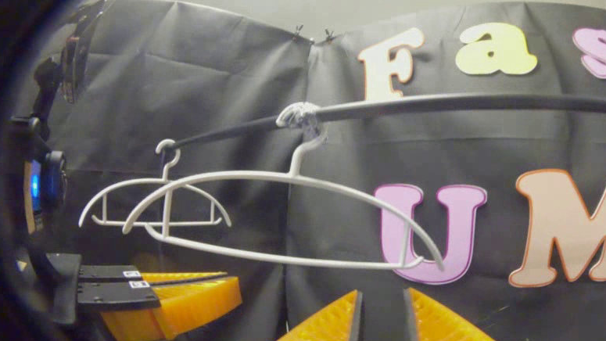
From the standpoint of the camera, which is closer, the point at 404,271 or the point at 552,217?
the point at 552,217

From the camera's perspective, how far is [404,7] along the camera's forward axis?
76.3 cm

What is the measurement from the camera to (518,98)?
0.442ft

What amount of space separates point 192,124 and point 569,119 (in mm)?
918

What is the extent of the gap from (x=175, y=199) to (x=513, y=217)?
2.606 feet

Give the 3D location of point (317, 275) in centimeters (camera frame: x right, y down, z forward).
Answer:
(2.6, 32.4, 63.1)

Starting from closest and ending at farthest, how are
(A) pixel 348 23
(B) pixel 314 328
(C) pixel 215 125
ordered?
(B) pixel 314 328
(C) pixel 215 125
(A) pixel 348 23

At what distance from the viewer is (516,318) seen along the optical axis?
10.67 inches

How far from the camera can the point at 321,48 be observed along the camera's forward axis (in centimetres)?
100.7

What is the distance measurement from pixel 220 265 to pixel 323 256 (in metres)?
0.29

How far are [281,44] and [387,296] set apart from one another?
1.06m

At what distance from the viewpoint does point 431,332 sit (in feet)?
0.23

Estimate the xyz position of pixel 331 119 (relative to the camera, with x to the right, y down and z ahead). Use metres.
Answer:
(0.026, -0.058, 0.245)

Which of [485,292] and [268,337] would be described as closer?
[485,292]

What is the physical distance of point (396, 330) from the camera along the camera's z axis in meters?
0.44

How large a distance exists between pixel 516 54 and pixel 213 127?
0.84 m

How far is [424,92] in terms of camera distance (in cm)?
55.5

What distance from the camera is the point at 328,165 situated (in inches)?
29.48

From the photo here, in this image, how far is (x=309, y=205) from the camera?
0.73m

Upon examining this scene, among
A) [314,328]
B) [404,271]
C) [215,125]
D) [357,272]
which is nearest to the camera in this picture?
[314,328]

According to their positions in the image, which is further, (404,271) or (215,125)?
(215,125)

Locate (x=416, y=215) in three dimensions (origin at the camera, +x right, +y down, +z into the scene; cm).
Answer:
(25.5, 11.7, 51.5)

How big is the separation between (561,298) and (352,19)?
130.4 centimetres
